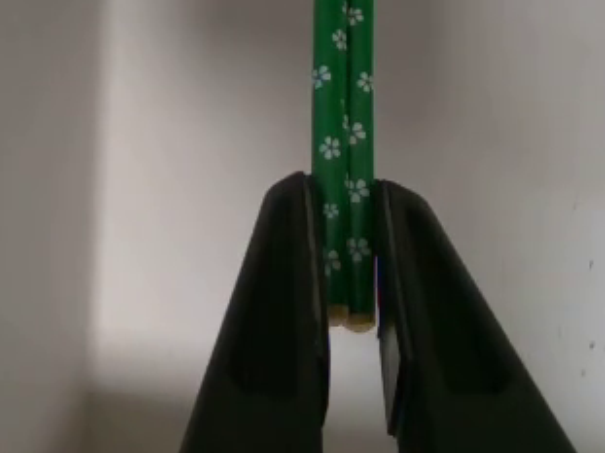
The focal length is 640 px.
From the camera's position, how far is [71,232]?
0.754 feet

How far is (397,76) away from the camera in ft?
0.720

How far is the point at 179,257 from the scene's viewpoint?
0.799 ft

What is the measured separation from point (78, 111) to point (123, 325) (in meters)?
0.086

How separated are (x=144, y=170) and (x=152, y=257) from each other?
0.034 metres

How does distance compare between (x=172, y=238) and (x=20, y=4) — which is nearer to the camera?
(x=20, y=4)

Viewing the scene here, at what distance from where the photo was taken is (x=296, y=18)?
0.729ft

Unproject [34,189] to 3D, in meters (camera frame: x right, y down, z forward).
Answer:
(-0.086, -0.012, 0.203)

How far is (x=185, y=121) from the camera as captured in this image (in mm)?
232

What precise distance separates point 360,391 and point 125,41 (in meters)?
0.153

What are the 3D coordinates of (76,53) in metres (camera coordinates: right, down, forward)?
(-0.077, -0.059, 0.215)

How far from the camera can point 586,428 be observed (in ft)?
0.768

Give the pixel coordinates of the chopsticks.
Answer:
(339, 63)

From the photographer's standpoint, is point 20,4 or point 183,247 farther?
point 183,247

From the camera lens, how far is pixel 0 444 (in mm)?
206

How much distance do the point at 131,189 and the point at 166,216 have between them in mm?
17

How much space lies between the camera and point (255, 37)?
22.3cm
